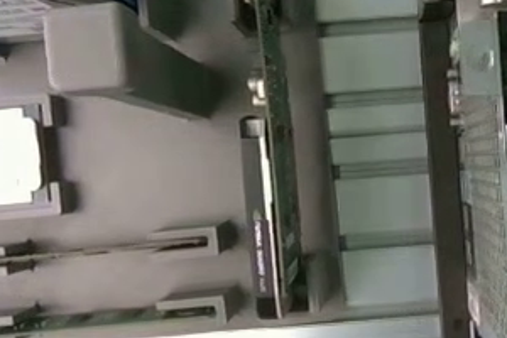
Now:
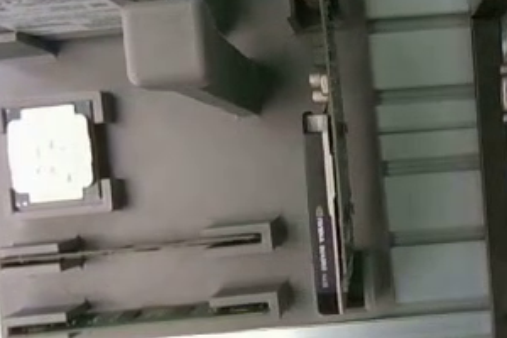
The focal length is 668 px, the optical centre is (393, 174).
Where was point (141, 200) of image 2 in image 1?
[91, 203]
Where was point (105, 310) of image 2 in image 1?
[56, 313]
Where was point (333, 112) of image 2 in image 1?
[270, 116]
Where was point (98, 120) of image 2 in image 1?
[47, 124]
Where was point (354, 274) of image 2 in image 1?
[297, 278]
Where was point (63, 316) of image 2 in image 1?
[10, 320]
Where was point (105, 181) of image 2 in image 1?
[54, 185]
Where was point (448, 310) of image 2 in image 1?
[399, 313]
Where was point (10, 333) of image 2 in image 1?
out of view
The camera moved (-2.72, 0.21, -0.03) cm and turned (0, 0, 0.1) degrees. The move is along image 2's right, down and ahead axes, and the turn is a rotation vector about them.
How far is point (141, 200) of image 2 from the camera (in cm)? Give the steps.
Same point in image 1: (91, 203)
Lens distortion: small
Corrected for the turn = (91, 203) rotated by (0, 0, -0.1) degrees = (91, 204)
Parallax in x = 91 − 141 = -50 px
Pixels from centre = 91 − 393 = -302 px
Depth = (focal length × move right − pixels from centre × move ahead) / parallax = (668 × (-2.72) − (-302) × (-0.03)) / (-50) = (-1816.96 − 9.06) / (-50) = -1826.02 / (-50) = 36.5 cm
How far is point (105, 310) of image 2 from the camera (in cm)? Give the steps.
Same point in image 1: (56, 313)
Lens distortion: small
Corrected for the turn = (56, 313) rotated by (0, 0, -0.1) degrees = (56, 314)
Parallax in x = 56 − 105 = -49 px
Pixels from centre = 56 − 393 = -337 px
Depth = (focal length × move right − pixels from centre × move ahead) / parallax = (668 × (-2.72) − (-337) × (-0.03)) / (-49) = (-1816.96 − 10.11) / (-49) = -1827.07 / (-49) = 37.3 cm
